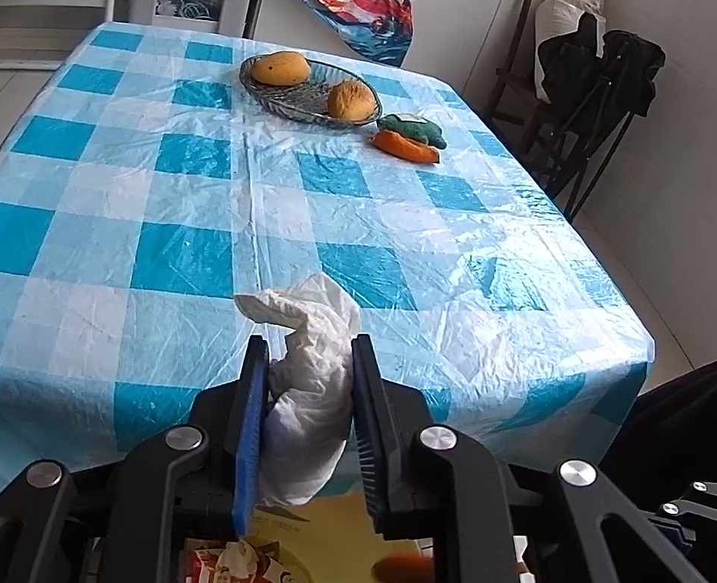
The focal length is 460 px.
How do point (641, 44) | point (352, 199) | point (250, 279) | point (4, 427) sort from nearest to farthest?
point (4, 427), point (250, 279), point (352, 199), point (641, 44)

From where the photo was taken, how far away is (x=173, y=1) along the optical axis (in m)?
1.08

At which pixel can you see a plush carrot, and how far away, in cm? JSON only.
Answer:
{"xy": [407, 147], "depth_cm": 40.5}

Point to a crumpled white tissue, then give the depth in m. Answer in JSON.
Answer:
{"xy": [314, 384], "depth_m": 0.104}

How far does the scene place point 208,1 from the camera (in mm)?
1107

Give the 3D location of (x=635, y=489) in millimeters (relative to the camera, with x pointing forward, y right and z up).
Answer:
(294, 220, -161)

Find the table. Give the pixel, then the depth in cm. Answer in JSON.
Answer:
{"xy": [190, 195], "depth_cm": 28.1}

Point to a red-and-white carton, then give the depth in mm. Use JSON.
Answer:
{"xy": [228, 576], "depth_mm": 378}

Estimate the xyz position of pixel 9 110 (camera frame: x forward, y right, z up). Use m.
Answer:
(0.924, -0.944, 0.470)

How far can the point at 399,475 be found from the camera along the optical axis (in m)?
0.08

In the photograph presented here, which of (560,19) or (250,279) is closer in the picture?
(250,279)

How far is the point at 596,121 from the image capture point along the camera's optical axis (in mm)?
1142

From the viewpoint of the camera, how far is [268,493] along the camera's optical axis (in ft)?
0.35

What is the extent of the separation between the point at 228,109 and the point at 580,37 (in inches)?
47.53

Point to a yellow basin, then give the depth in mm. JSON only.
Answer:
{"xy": [348, 542], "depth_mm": 421}

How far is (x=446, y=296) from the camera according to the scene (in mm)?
293

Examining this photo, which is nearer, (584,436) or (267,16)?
(584,436)

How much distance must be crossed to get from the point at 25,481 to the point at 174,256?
7.69 inches

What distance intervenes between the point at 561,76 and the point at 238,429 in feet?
4.52

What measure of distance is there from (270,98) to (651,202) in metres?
1.42

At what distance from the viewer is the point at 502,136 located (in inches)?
61.33

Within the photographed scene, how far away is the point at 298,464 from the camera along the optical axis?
0.10 m
